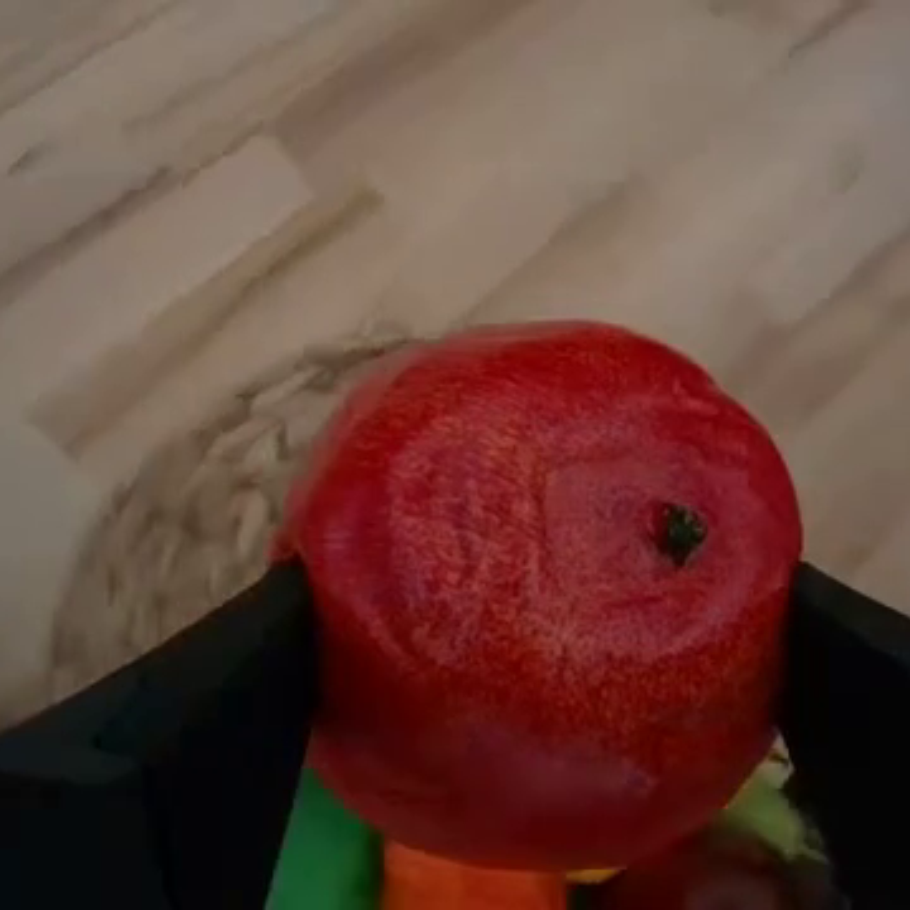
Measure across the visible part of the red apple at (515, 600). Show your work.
Actual span: about 5.5 cm
Opposite edges: (318, 616), (789, 578)
Apparent span = sqrt((789 - 318)^2 + (616 - 578)^2) = 473 px
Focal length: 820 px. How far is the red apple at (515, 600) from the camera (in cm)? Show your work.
Distance = focal length * actual span / apparent span = 820 * 5.5 / 473 = 9.5 cm
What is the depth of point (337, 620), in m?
0.09
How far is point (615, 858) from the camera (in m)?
0.10
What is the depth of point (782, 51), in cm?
50.9
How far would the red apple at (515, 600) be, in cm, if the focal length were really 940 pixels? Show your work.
Distance = focal length * actual span / apparent span = 940 * 5.5 / 473 = 10.9 cm
